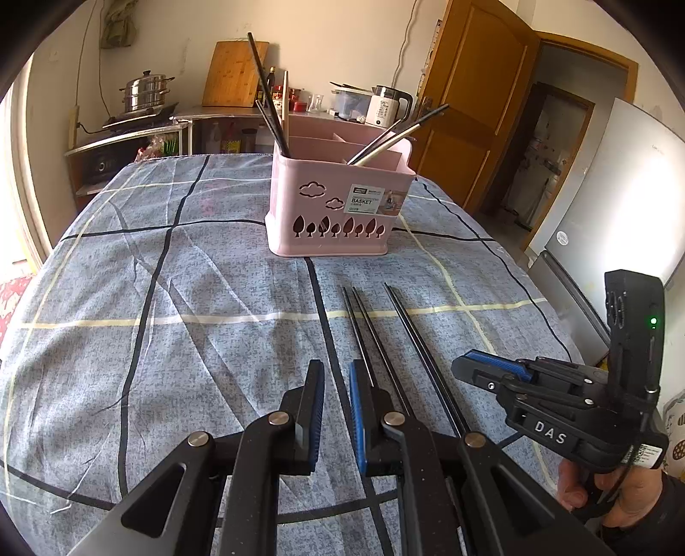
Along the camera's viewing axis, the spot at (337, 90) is 1107 mm out.
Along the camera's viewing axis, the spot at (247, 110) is 1027 mm out.
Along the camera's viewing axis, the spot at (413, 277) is 300 mm out.
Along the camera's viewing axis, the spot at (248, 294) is 229 mm out.
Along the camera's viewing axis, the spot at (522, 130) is 2014 mm out.
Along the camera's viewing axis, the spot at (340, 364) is 202 mm out.
